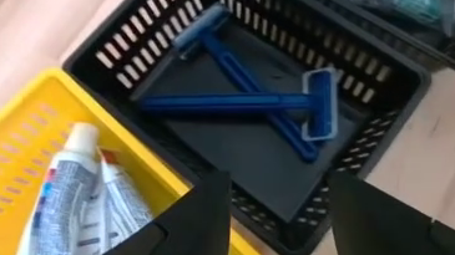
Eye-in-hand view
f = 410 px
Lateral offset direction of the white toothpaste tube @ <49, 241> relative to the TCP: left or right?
Left
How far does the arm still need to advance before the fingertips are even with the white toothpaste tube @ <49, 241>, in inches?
~2.7 inches
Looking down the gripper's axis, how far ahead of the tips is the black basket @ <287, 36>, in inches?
~5.9 inches
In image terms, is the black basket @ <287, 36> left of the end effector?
No
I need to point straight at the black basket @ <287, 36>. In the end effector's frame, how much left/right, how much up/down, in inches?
Right: 0.6 inches, up: 0.8 inches
